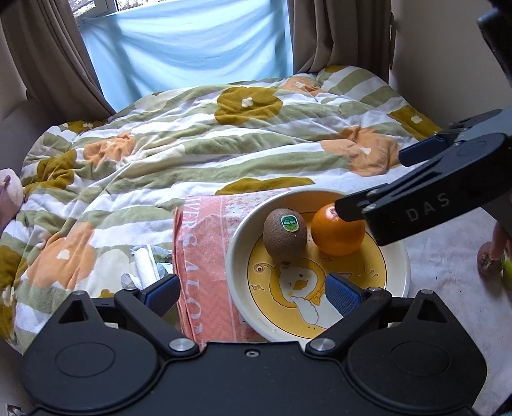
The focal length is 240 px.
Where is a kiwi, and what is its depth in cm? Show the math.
Position in the image: (285, 236)
Opposite edges: (284, 261), (286, 208)
Span in the image = √((286 - 284)² + (261 - 208)²) = 53 px
Real span ≈ 6.0 cm
Distance from the camera = focal length · real span / span in the image = 240 · 6.0 / 53 = 27.2 cm
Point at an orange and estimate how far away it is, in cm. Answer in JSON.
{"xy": [338, 237], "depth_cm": 23.7}
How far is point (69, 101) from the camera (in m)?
0.94
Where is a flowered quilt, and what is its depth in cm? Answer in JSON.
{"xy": [105, 185], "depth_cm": 71.8}
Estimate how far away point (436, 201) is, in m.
0.08
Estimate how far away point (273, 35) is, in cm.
108.1
